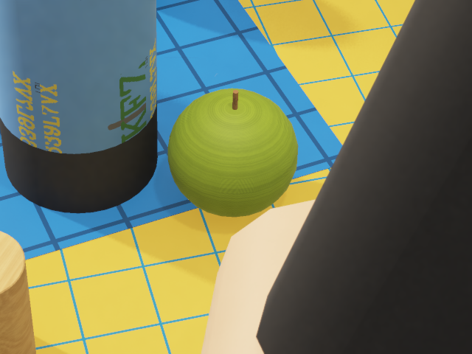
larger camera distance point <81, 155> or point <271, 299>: point <81, 155>
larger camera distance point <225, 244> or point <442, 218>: point <225, 244>
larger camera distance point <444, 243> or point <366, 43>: point <366, 43>
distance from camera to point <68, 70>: 58cm
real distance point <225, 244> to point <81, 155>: 8cm
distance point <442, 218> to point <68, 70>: 34cm
